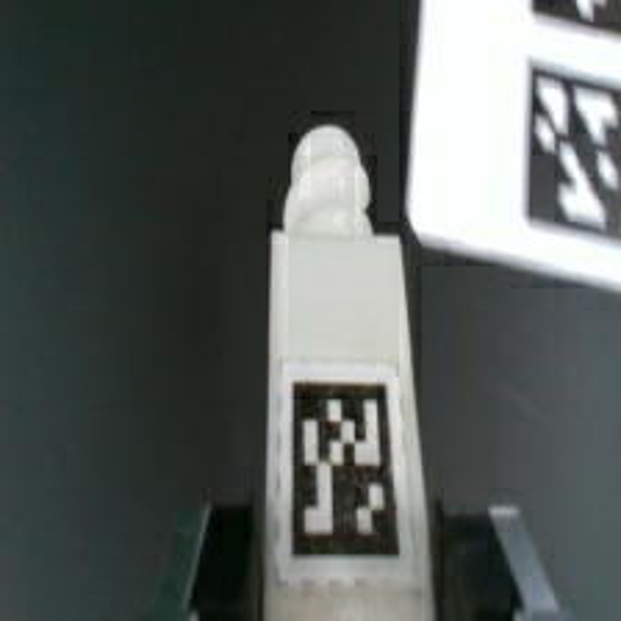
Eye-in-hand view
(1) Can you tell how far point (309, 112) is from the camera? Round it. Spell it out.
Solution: twenty centimetres
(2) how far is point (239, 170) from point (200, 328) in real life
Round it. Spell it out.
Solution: four centimetres
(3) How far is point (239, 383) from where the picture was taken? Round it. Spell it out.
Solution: eighteen centimetres
